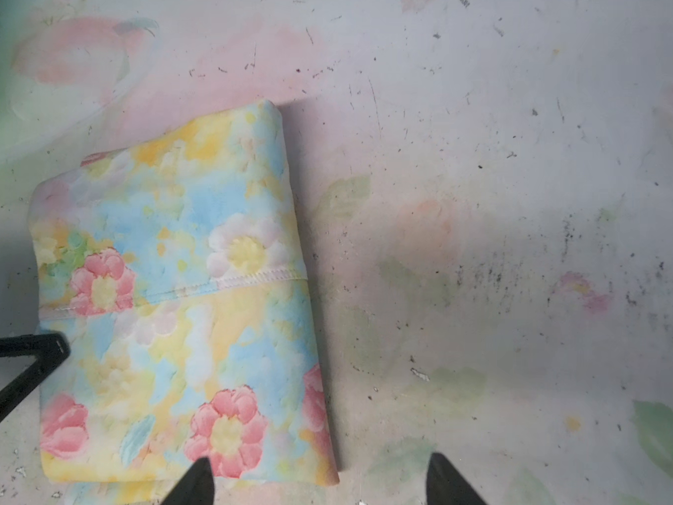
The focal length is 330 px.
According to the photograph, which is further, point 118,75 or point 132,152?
point 118,75

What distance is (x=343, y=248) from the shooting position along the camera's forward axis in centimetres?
23.5

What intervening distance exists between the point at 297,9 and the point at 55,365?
1.022 ft

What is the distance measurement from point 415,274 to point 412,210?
0.042m

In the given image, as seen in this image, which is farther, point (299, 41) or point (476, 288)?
point (299, 41)

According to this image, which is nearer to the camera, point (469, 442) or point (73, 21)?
point (469, 442)

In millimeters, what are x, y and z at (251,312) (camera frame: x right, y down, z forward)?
(-50, 34, 192)

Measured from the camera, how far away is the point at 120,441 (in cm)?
18.9

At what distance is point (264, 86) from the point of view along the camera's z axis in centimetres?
28.6

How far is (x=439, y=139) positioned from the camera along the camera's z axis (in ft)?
0.811

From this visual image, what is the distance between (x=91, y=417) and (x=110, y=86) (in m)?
0.280

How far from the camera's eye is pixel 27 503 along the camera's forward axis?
0.717 ft

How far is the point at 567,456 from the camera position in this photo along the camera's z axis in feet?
0.600

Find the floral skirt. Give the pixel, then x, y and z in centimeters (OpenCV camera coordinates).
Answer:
(180, 288), at (-9.7, 2.2, 20.2)

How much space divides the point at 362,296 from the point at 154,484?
17.2cm

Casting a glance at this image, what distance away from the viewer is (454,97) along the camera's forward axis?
255 mm

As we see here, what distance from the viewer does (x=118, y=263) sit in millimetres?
210

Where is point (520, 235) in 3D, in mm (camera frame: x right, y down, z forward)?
(115, -9, 220)
